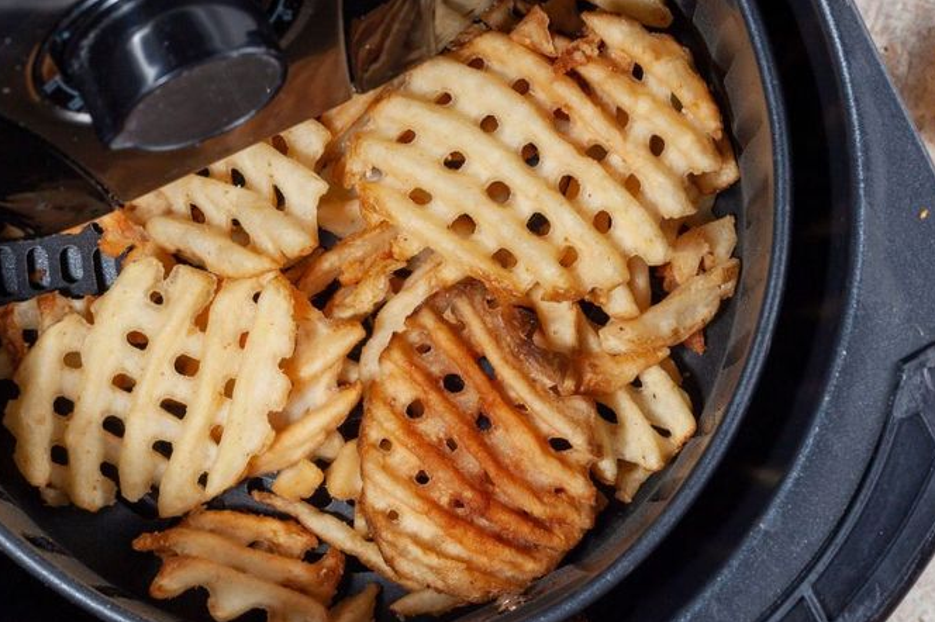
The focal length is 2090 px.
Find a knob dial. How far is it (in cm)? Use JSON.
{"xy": [173, 55], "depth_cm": 35.2}
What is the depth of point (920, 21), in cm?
55.3
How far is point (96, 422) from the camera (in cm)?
46.6
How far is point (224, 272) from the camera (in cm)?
46.2
